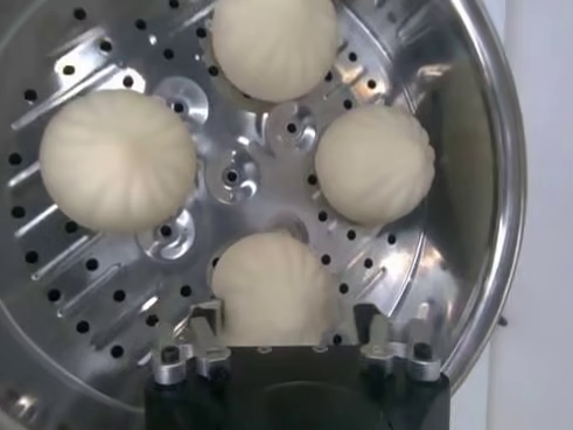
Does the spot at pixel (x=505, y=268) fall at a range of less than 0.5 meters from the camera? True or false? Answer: True.
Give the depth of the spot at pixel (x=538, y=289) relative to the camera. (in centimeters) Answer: 46.9 centimeters.
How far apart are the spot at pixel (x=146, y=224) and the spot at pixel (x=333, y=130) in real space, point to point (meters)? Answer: 0.117 meters.
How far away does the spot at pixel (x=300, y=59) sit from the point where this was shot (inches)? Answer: 8.1 inches.
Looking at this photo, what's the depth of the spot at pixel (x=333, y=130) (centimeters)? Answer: 22.7 centimeters.
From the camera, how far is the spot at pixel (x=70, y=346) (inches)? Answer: 7.8 inches.
